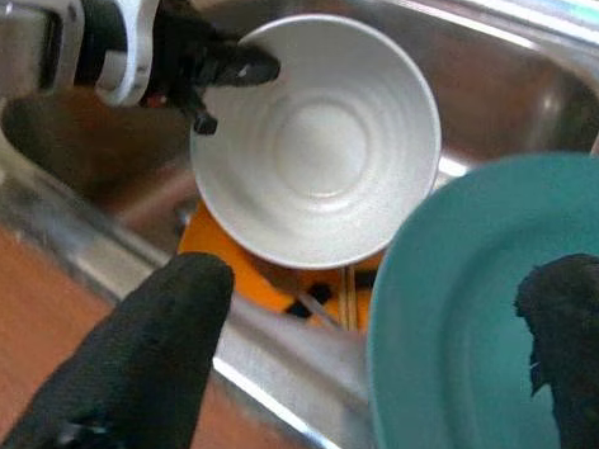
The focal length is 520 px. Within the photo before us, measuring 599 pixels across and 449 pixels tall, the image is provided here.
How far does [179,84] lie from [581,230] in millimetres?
232

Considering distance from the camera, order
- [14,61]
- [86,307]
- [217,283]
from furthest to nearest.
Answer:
[14,61] > [86,307] > [217,283]

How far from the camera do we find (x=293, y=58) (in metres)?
0.369

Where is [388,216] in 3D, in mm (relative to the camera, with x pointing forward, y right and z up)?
(361, 64, 6)

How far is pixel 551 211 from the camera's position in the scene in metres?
0.210

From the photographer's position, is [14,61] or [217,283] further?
[14,61]

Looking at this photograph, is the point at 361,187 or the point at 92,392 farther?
the point at 361,187

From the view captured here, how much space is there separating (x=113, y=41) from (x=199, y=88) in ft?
0.208

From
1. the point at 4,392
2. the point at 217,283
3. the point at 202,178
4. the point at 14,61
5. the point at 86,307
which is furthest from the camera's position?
the point at 202,178

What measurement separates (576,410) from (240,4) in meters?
0.487

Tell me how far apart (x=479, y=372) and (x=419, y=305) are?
2.9 centimetres

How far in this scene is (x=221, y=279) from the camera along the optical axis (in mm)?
98

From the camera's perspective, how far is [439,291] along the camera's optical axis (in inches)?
6.70

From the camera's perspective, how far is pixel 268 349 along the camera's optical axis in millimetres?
187

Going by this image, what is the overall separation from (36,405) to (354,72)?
34.2cm

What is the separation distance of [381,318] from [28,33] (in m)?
0.212

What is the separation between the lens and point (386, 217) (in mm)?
362

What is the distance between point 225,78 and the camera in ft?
1.099

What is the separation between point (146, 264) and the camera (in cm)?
21.9

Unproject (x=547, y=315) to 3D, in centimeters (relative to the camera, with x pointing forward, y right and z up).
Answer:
(8.7, 4.4, -1.6)

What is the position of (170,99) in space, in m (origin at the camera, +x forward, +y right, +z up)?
(0.313, -0.077, 0.075)

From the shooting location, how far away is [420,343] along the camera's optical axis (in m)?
0.153

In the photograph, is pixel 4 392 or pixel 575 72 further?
pixel 575 72
